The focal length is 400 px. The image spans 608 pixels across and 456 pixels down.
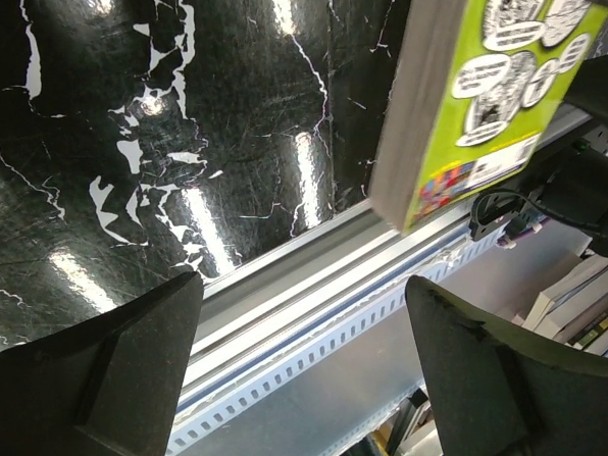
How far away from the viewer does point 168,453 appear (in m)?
0.302

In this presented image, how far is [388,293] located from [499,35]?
0.222m

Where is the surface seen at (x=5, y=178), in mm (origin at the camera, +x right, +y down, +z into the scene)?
(-93, -16, 124)

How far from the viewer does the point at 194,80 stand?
0.450 ft

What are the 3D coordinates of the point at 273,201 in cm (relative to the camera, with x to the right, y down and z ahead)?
(-1.5, -1.3, 19.7)

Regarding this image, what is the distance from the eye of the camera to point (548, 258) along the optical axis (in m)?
0.607

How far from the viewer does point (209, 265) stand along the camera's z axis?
20.0 centimetres

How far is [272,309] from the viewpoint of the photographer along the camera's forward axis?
260 millimetres

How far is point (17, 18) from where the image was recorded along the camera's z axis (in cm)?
10.2

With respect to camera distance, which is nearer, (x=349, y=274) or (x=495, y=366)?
(x=495, y=366)

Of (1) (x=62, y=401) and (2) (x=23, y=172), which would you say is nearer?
(1) (x=62, y=401)

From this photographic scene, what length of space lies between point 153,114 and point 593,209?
34.1 cm

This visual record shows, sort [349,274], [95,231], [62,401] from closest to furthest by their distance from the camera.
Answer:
[62,401] < [95,231] < [349,274]

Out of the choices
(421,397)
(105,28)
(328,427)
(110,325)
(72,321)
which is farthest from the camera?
(421,397)

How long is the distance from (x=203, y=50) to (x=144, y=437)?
117 millimetres

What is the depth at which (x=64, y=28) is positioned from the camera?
0.109 m

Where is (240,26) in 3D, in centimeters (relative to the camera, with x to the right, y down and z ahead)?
(-2.1, -6.8, 13.4)

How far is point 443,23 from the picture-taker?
0.160 metres

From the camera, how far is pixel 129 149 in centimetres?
14.0

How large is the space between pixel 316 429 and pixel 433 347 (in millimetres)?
432

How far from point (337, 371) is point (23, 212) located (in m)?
0.328

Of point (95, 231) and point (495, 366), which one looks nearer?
point (495, 366)

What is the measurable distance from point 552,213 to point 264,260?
0.278 metres
